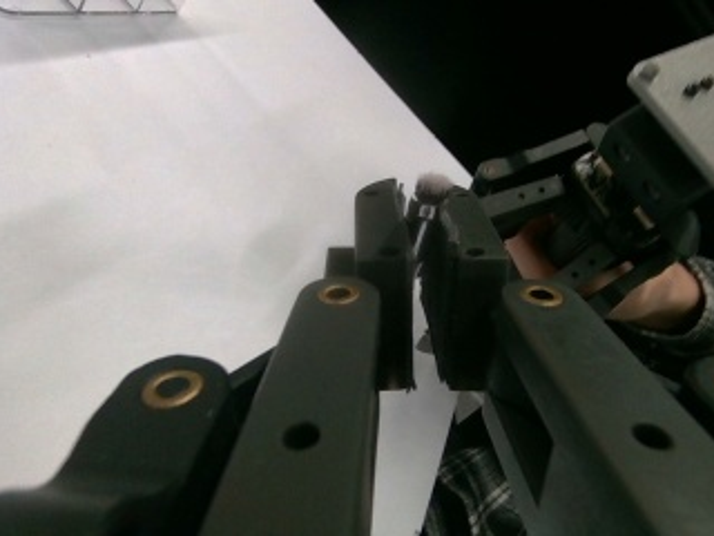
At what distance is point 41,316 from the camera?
0.571 feet

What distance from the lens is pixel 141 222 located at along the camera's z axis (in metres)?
0.223

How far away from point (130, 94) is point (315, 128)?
5.69 inches

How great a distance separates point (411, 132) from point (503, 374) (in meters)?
0.464

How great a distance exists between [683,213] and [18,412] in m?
0.262

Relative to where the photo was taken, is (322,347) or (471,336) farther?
(471,336)

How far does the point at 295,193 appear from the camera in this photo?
12.26 inches

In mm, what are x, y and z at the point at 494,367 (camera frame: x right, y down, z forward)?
(24, 18, 84)

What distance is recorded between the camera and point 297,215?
0.988ft

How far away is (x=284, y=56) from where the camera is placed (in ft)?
1.339

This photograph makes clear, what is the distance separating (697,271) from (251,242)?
27.6 centimetres

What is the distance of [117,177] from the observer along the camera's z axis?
0.227m

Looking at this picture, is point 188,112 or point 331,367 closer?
point 331,367

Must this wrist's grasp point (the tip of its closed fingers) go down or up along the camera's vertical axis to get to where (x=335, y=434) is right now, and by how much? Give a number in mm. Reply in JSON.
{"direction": "down", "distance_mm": 22}

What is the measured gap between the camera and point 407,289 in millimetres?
86

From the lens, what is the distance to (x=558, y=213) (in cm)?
22.9

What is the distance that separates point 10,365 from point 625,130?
0.244 meters

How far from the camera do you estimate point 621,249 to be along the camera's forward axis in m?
0.205

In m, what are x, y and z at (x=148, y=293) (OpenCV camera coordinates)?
(-0.086, 0.011, 0.205)

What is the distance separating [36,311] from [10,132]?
83 mm

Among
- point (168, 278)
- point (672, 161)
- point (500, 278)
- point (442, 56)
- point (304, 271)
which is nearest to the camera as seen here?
point (500, 278)

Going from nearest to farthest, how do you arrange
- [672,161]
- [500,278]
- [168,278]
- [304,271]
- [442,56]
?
[500,278] → [672,161] → [168,278] → [304,271] → [442,56]

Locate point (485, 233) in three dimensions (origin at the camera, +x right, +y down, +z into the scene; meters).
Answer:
(0.024, -0.006, 0.088)

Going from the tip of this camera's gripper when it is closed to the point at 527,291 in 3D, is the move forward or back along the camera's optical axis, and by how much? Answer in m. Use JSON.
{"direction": "back", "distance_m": 0.030}

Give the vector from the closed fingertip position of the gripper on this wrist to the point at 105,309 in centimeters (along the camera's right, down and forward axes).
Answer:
(-10.7, 2.0, 8.3)

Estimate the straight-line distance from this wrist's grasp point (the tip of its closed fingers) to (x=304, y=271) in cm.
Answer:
17.4

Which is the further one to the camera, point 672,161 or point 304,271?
point 304,271
